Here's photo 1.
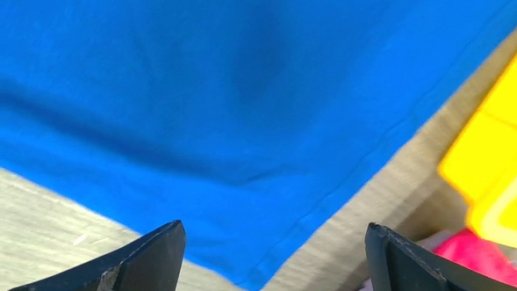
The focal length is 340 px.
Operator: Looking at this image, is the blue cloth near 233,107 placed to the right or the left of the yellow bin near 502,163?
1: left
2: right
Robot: 1
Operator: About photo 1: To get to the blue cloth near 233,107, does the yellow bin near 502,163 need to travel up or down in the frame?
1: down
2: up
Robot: 2
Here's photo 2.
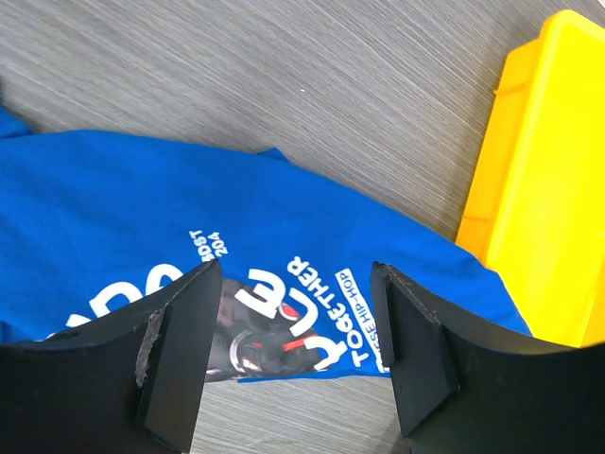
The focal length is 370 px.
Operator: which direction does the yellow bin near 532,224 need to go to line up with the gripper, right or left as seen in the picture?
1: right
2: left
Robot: 2
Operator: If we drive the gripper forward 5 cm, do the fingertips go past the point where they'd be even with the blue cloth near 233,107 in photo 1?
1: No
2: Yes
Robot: 1
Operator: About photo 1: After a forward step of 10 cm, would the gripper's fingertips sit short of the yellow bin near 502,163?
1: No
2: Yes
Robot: 1
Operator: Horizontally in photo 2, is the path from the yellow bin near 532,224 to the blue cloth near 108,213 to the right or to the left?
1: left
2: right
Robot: 1
